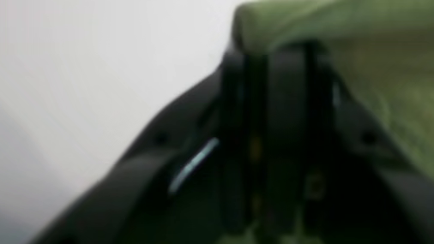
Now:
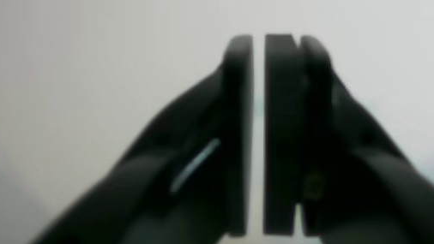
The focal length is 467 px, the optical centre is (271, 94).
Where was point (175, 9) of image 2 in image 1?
out of view
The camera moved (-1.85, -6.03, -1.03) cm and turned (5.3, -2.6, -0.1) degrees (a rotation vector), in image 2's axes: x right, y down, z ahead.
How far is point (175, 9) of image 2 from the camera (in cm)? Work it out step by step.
Match in image 1: out of view, so can't triangulate
Estimated depth ≈ 44.9 cm
